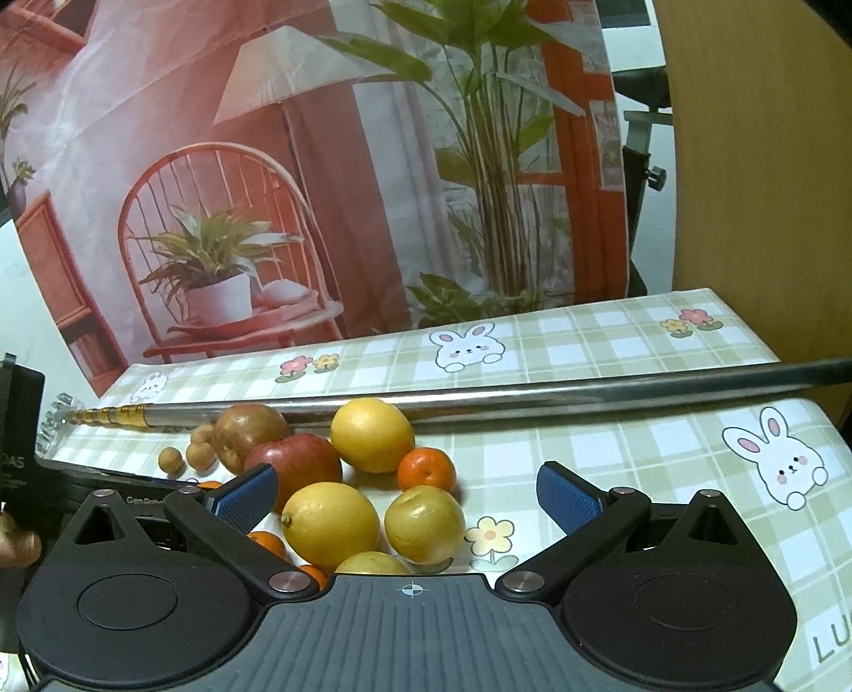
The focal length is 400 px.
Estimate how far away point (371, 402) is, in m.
0.290
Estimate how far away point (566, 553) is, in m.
0.064
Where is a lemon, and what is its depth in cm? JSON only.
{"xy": [365, 563], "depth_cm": 19.0}
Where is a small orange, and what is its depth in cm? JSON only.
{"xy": [424, 464], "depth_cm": 25.3}
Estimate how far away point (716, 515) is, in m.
0.067
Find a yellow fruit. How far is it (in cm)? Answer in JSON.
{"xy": [371, 433], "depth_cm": 27.3}
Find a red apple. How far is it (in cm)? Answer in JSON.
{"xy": [303, 460], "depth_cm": 25.2}
